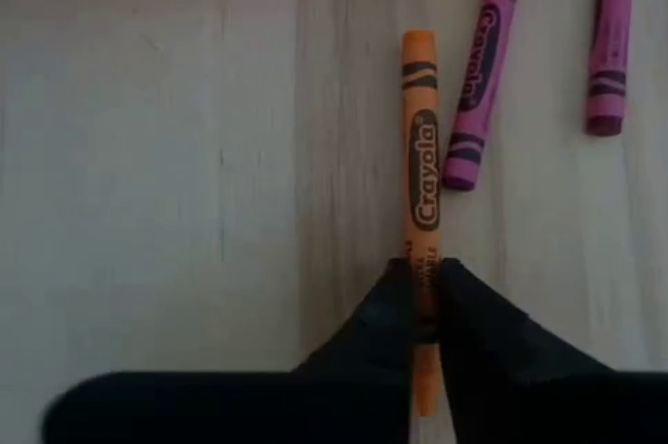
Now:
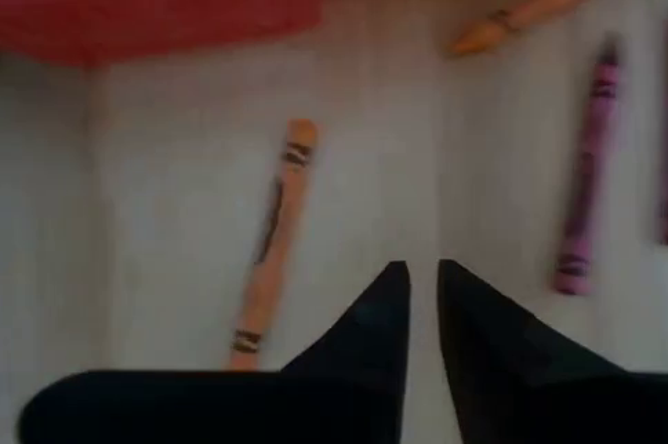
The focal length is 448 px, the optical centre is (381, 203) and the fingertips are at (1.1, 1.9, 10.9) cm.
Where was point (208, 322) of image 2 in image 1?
out of view
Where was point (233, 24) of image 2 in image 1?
out of view
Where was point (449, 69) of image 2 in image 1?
out of view
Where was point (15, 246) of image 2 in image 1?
out of view
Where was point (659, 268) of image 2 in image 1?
[578, 162]
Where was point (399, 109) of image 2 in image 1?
out of view
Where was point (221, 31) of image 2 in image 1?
out of view
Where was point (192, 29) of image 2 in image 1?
out of view
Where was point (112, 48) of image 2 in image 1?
out of view
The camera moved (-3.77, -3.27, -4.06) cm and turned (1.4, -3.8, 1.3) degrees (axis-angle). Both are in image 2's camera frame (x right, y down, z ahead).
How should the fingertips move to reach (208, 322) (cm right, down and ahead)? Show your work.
Same point in image 1: out of view, so can't triangulate
Depth by eye ≈ 14.9 cm
Right of the camera = (x − centre x) × depth ÷ focal length = (208 − 381) × 14.9 ÷ 448 = -5.8 cm
Down from the camera = (y − centre y) × depth ÷ focal length = (322 − 203) × 14.9 ÷ 448 = 4.0 cm
From the fingertips = (right, down, depth) − fingertips = (-5.8, 4.0, 14.9) − (1.1, 1.9, 10.9) = (-6.9, 2.1, 4.0) cm
If I closed now, would that point be between the fingertips? no
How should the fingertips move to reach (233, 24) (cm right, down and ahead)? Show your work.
Same point in image 1: out of view, so can't triangulate
Depth by eye ≈ 13.4 cm
Right of the camera = (x − centre x) × depth ÷ focal length = (233 − 381) × 13.4 ÷ 448 = -4.4 cm
Down from the camera = (y − centre y) × depth ÷ focal length = (24 − 203) × 13.4 ÷ 448 = -5.4 cm
From the fingertips = (right, down, depth) − fingertips = (-4.4, -5.4, 13.4) − (1.1, 1.9, 10.9) = (-5.5, -7.3, 2.5) cm
If I closed now, would that point be between the fingertips? no
